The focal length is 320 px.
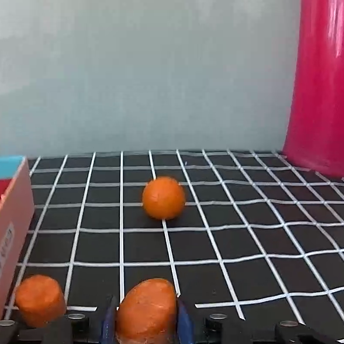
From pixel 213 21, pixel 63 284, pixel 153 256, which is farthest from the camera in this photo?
pixel 213 21

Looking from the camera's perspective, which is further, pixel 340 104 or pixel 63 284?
pixel 340 104

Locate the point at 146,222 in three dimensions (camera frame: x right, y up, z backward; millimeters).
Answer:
(-23, -46, -292)

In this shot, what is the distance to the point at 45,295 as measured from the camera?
6.64 inches

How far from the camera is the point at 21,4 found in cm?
38.3

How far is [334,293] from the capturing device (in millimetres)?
212

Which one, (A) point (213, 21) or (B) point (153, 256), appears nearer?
(B) point (153, 256)

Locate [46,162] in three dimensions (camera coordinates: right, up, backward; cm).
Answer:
(-16.9, 1.7, -41.7)

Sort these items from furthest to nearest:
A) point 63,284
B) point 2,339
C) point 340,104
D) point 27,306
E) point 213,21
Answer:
point 213,21 > point 340,104 > point 63,284 > point 27,306 > point 2,339

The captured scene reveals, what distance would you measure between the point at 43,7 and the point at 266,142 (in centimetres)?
40.3

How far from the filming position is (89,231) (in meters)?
0.271

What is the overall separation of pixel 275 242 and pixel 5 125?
0.405 m

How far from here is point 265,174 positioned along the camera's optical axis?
1.346 ft

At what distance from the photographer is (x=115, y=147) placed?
19.13 inches

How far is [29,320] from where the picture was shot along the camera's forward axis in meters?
0.165

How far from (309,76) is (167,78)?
0.204 m

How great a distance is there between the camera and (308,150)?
438 mm

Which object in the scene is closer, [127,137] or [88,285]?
[88,285]

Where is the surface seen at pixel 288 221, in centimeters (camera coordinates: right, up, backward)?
(11.6, -4.6, -30.5)

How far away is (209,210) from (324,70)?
0.863ft

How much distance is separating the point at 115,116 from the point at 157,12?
167 millimetres

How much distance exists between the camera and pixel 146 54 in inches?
17.48

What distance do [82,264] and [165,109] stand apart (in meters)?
0.301
